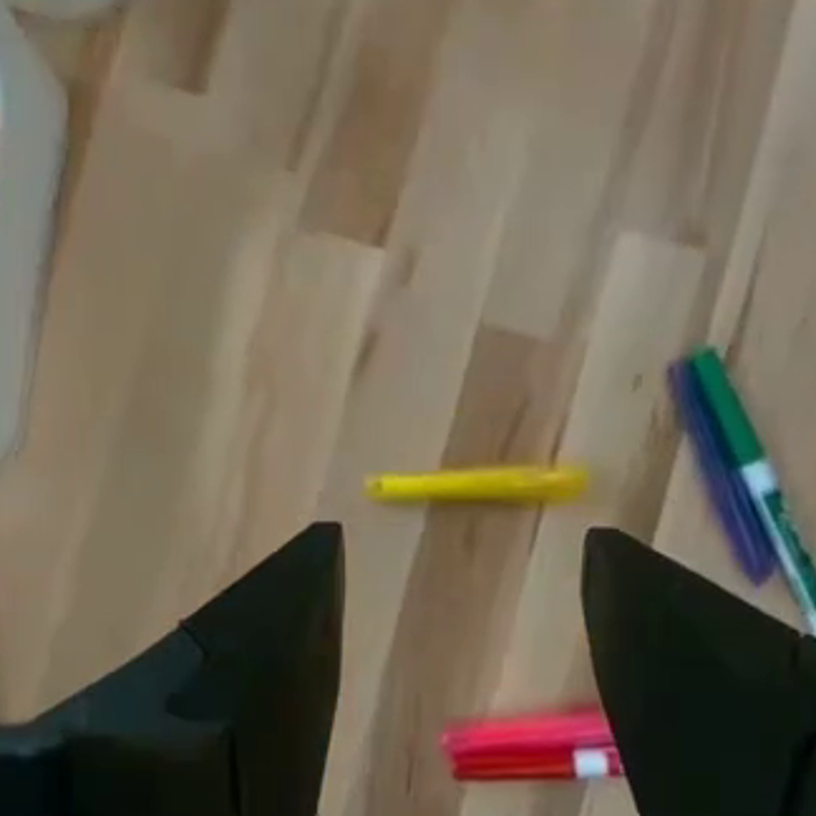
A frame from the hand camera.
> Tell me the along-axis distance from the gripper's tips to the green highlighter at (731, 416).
The remaining forward travel before the fingers are even with the green highlighter at (731, 416) is 193 millimetres.
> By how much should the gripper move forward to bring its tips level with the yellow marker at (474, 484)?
Along the gripper's pointing direction, the yellow marker at (474, 484) lies ahead of the fingertips by 192 millimetres.
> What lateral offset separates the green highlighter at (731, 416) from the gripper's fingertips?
I need to move sideways to line up with the green highlighter at (731, 416), and the move is 113 millimetres to the right.
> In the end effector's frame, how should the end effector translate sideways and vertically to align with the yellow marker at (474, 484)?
In the gripper frame, pointing the fingers straight at the yellow marker at (474, 484) calls for a shift of 17 millimetres to the right and 73 millimetres down.
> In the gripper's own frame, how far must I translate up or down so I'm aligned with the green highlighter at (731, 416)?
The TCP, moving up or down in the gripper frame to center on the green highlighter at (731, 416), needs to go 45 millimetres down.
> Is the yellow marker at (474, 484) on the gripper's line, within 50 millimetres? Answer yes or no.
no
